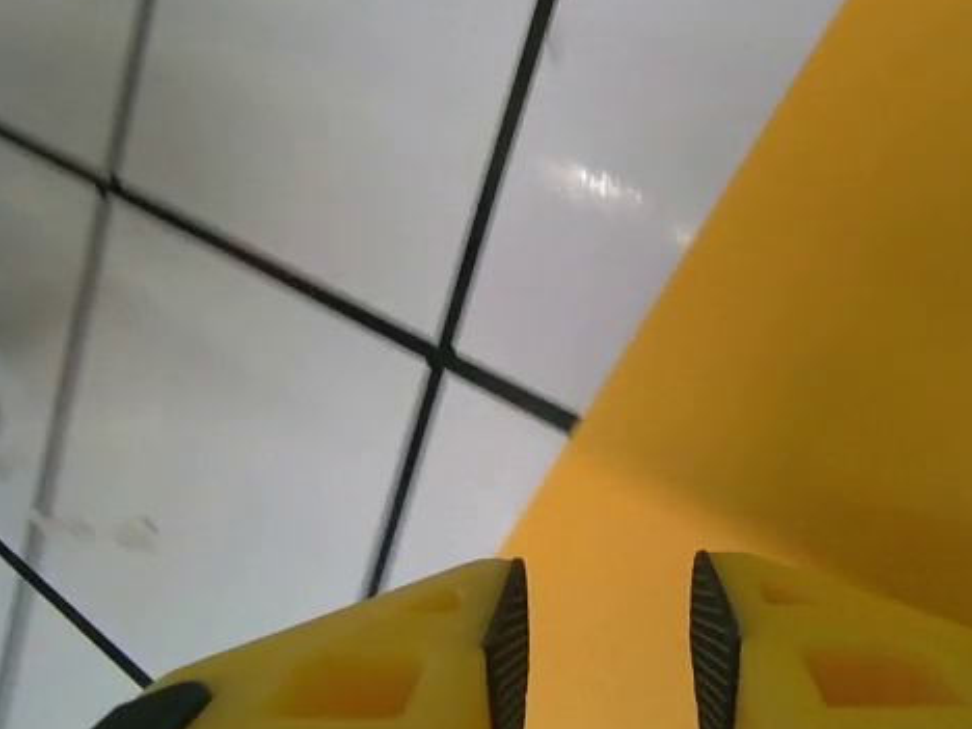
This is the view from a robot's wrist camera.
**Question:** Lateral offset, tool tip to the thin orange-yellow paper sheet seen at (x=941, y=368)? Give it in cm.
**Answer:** Right: 4.3 centimeters.

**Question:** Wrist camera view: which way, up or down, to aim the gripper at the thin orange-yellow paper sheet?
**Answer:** Up.

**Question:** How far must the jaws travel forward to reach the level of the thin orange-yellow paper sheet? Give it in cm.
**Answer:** Approx. 2.2 centimeters.

